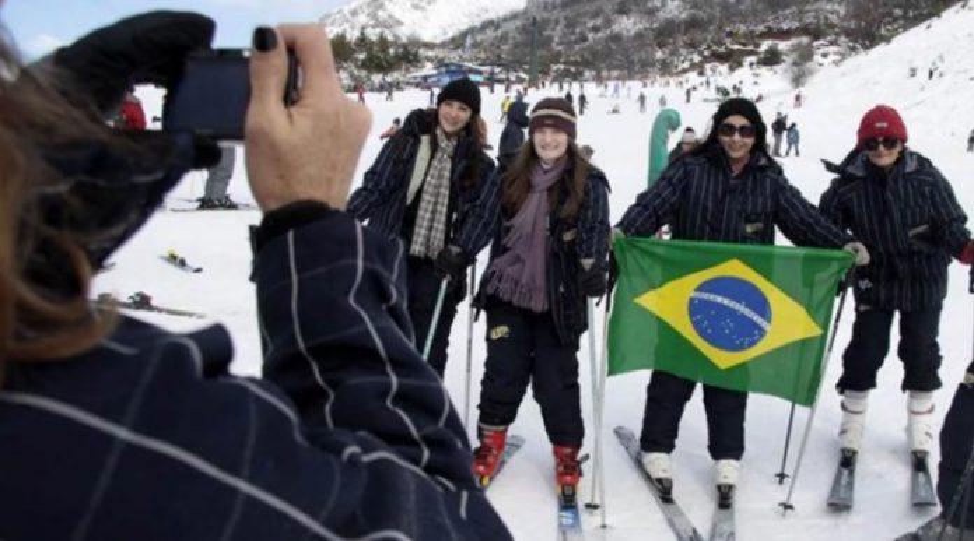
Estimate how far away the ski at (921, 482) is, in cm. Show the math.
Edges: (923, 450), (922, 508)
True span ≈ 28.9 cm
Span in pixels = sqrt((923 - 922)^2 + (508 - 450)^2) = 58 px
Focal length ≈ 850 px
Distance = focal length * true span / span in pixels = 850 * 28.9 / 58 = 423.5 cm
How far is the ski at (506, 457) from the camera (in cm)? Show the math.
Edges: (520, 435), (480, 483)
True span ≈ 34.8 cm
Span in pixels = sqrt((520 - 480)^2 + (483 - 435)^2) = 62 px
Distance = focal length * true span / span in pixels = 850 * 34.8 / 62 = 477.1 cm
